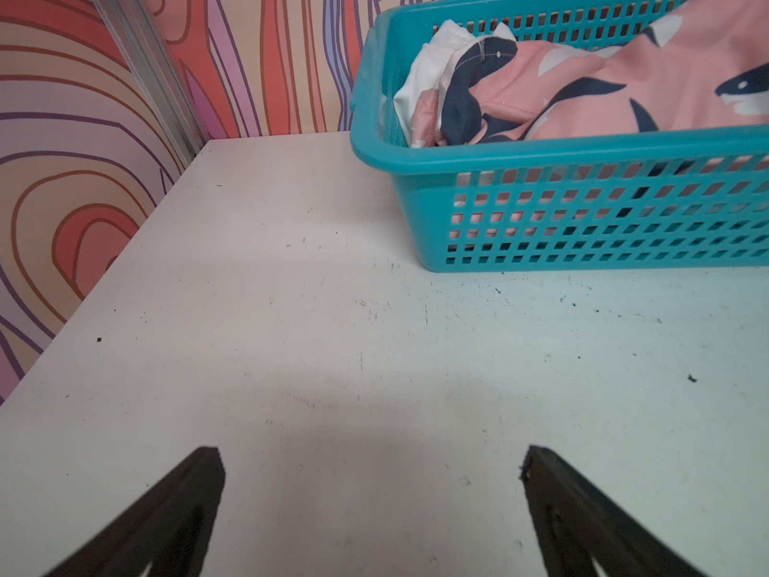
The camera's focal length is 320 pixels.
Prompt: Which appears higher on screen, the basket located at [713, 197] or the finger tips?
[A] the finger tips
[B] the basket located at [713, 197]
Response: B

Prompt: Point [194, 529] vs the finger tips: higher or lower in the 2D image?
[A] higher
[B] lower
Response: B

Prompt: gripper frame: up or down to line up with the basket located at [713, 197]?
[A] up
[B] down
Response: A

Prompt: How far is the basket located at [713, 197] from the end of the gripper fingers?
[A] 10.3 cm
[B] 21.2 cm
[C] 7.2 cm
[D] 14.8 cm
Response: B

